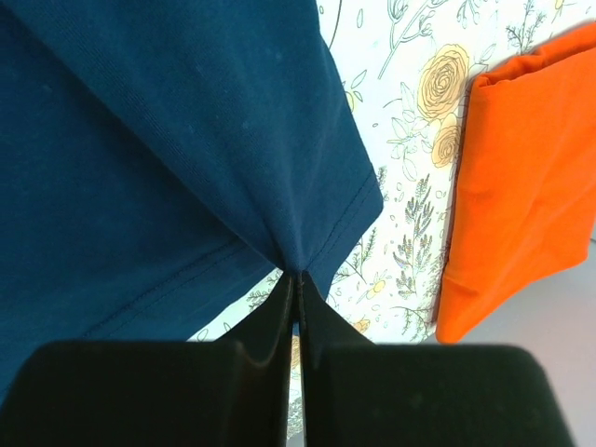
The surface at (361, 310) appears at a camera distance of 10.4 inches.
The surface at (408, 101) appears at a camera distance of 7.4 inches.
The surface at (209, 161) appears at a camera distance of 5.1 inches.
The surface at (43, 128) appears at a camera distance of 4.3 inches.
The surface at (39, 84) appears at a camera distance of 4.1 inches.
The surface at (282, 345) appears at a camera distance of 2.9 inches.
